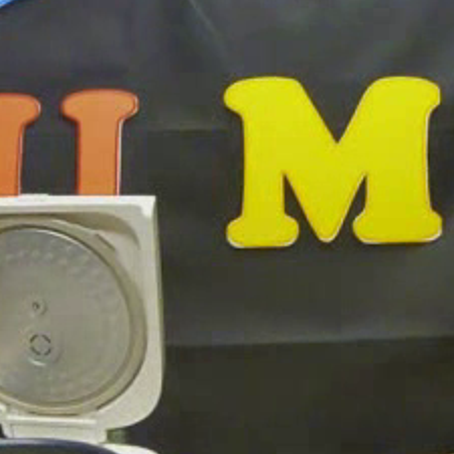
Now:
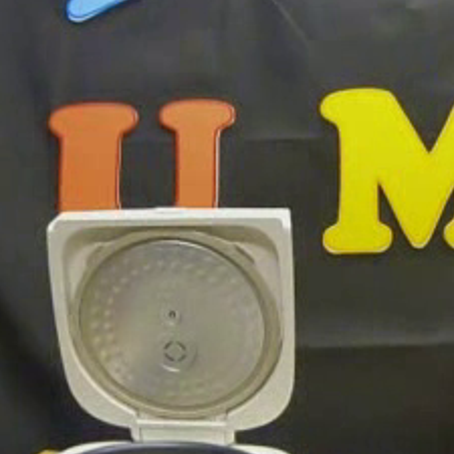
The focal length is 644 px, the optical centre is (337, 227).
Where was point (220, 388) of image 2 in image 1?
[89, 384]
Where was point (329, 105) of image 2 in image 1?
[234, 95]
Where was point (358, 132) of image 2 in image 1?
[263, 122]
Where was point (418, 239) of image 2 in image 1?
[326, 232]
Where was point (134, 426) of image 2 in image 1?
[4, 423]
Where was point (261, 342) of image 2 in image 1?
[126, 335]
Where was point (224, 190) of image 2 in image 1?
[124, 182]
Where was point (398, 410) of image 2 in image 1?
[304, 411]
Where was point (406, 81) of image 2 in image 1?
[315, 70]
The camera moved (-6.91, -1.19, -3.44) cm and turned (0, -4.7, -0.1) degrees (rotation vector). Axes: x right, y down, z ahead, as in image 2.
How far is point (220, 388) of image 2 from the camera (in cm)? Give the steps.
Same point in image 1: (89, 384)
Lens distortion: too large to triangulate
Depth by eye ≈ 58.5 cm
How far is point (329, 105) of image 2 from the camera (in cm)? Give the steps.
Same point in image 1: (234, 95)
Lens distortion: too large to triangulate
Depth by eye ≈ 101.4 cm
